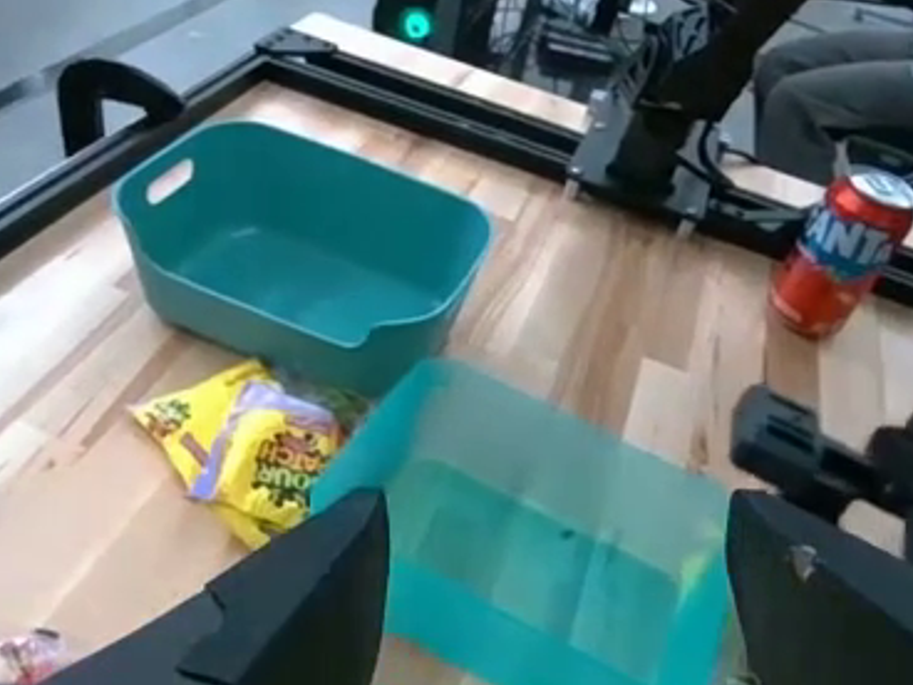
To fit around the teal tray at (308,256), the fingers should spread 21.2 centimetres.
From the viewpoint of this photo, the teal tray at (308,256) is 56.7 centimetres away.
